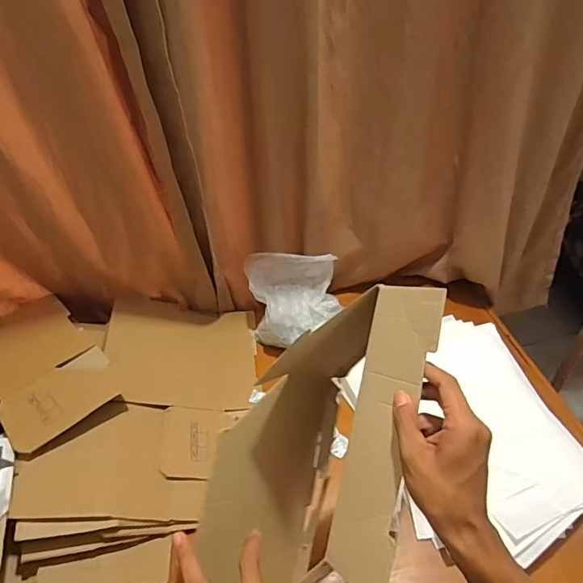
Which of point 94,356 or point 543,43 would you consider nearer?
point 543,43

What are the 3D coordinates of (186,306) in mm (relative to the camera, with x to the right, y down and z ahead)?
(-241, 34, 1082)

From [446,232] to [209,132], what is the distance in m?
0.554

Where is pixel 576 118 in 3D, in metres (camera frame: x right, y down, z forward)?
(0.560, -0.341, 0.925)

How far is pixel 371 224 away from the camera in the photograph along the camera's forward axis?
986 mm

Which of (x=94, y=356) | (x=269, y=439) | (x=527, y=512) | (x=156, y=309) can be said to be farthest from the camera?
(x=156, y=309)

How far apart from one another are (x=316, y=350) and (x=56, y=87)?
0.526 metres

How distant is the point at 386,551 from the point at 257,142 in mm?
656

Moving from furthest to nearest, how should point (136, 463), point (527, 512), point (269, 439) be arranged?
point (136, 463)
point (527, 512)
point (269, 439)

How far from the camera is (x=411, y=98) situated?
0.785 meters

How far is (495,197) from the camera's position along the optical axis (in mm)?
879

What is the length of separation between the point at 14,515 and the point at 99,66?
65.1 centimetres

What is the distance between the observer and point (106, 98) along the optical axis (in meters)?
0.684

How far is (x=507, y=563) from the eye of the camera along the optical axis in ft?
1.172

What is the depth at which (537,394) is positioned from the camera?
0.883m

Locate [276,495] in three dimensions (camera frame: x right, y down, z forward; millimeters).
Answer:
(-17, 234, 539)

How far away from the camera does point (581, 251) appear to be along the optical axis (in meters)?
2.022

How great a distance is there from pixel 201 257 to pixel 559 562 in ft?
2.580

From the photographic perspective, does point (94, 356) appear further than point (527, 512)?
Yes

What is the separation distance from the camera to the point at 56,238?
2.931 feet

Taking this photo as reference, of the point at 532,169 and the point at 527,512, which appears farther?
the point at 532,169

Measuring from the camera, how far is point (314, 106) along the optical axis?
2.532 ft

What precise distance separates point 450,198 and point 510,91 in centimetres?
25.7
